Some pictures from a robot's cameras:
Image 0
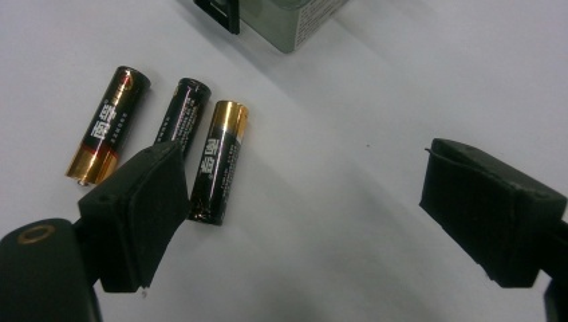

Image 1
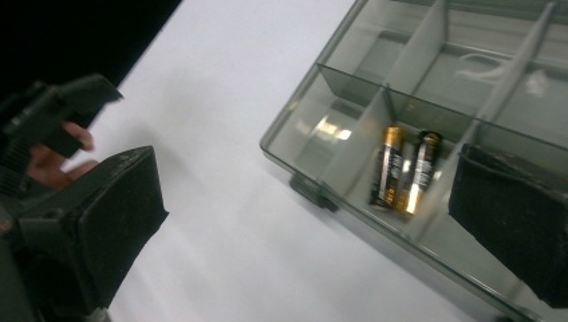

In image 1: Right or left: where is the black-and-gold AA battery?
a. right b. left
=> a
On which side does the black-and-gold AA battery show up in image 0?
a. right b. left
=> b
